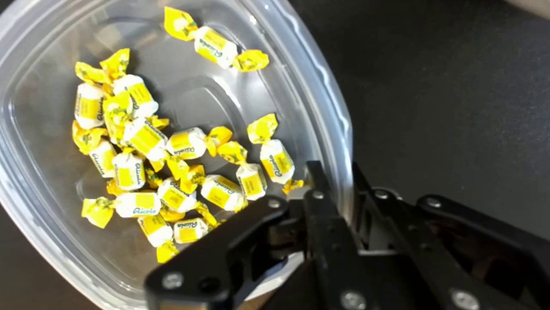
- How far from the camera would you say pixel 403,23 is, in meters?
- It's about 0.197 meters away.
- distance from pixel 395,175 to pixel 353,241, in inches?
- 5.6 inches
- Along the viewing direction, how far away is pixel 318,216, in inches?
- Close to 4.2 inches.
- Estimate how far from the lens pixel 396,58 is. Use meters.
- The depth is 0.202 meters.
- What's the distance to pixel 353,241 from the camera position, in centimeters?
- Close to 9.3 centimeters.
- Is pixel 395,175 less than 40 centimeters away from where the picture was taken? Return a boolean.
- true
